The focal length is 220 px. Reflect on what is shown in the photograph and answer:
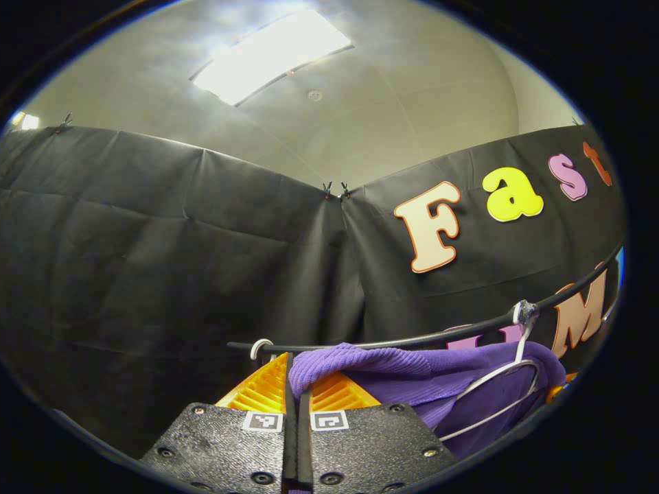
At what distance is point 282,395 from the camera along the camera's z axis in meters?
0.080

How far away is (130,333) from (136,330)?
0.018 metres

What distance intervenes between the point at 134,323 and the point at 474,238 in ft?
3.155

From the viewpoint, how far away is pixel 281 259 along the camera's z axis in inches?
25.56

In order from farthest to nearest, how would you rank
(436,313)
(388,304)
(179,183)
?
1. (388,304)
2. (436,313)
3. (179,183)

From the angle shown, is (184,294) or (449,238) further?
(449,238)

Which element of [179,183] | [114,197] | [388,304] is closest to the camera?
[114,197]

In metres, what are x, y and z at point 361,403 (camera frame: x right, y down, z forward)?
(0.018, 0.077, 0.073)

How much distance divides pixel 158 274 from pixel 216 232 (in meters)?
0.201

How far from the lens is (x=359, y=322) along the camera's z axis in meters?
0.778

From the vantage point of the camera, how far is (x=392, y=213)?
34.71 inches

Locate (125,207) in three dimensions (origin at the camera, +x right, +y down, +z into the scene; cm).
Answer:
(-47.1, -11.1, 33.9)

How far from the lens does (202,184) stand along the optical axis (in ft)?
1.752

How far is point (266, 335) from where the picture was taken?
50.6 cm

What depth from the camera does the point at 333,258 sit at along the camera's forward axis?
2.766 ft

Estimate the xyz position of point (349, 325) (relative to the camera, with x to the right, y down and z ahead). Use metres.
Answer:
(0.077, 0.316, 0.737)

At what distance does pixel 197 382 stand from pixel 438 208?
93.7 centimetres

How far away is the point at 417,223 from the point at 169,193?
81.5cm

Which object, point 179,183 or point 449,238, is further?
point 449,238

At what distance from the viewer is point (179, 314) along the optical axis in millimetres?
367

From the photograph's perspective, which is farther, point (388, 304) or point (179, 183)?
point (388, 304)

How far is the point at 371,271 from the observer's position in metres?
0.855

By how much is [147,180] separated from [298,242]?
1.728 feet
